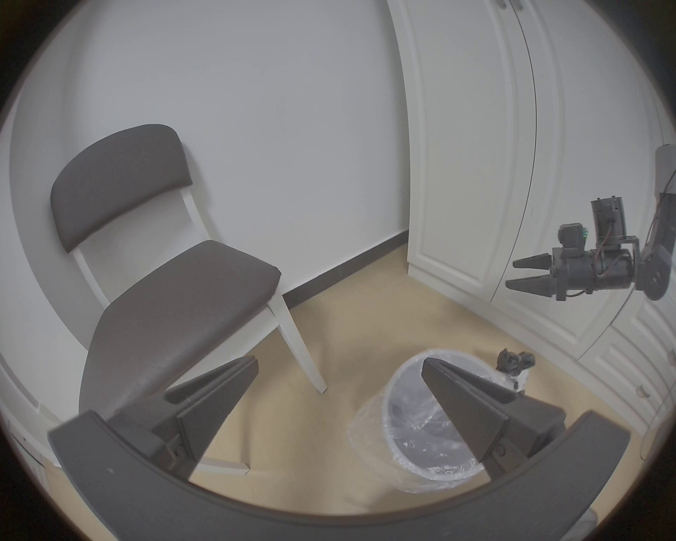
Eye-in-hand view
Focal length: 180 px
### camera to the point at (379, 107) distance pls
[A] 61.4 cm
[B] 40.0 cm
A

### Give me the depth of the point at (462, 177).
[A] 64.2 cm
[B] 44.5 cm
B

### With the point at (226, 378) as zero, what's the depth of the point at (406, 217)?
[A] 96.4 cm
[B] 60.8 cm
A

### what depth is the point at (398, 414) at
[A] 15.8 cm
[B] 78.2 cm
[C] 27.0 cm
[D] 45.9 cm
C

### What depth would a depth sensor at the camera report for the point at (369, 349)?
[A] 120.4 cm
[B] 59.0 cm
B

